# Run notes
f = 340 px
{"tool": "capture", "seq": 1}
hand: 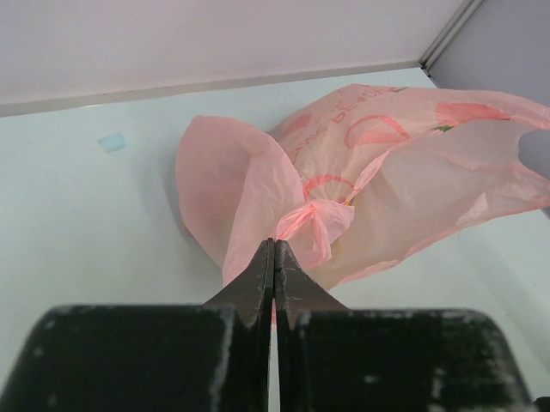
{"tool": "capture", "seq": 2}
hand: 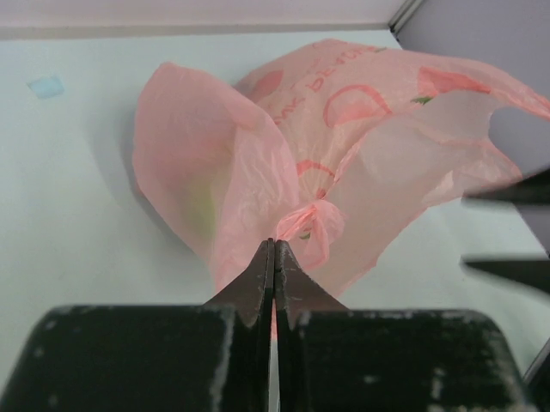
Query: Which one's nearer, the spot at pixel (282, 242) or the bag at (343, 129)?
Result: the spot at pixel (282, 242)
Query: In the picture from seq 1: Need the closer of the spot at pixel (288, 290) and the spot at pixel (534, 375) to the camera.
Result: the spot at pixel (288, 290)
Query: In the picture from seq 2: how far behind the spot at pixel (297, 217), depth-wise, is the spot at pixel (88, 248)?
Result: 16 centimetres
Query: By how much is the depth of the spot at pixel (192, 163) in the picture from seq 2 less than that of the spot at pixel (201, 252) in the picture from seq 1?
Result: 9 centimetres
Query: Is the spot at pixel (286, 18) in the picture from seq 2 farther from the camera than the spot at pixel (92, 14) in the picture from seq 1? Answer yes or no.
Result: yes
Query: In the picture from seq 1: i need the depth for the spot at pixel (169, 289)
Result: 40 centimetres
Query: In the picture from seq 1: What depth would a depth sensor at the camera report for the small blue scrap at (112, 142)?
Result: 48 centimetres
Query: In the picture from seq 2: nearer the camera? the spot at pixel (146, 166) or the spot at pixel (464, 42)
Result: the spot at pixel (146, 166)
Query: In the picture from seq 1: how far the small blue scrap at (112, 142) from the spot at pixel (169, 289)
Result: 23 centimetres
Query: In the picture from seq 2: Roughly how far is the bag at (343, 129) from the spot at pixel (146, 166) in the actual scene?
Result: 21 centimetres
